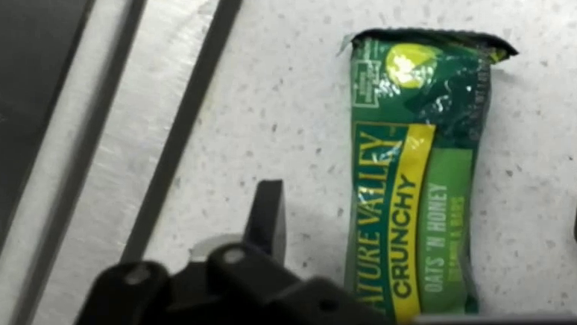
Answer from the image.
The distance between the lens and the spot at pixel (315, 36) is 18 cm.
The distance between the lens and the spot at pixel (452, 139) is 15 cm.
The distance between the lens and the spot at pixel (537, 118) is 17 cm.
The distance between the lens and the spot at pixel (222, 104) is 19 cm.
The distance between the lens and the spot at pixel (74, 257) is 20 cm.
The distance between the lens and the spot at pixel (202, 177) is 19 cm.
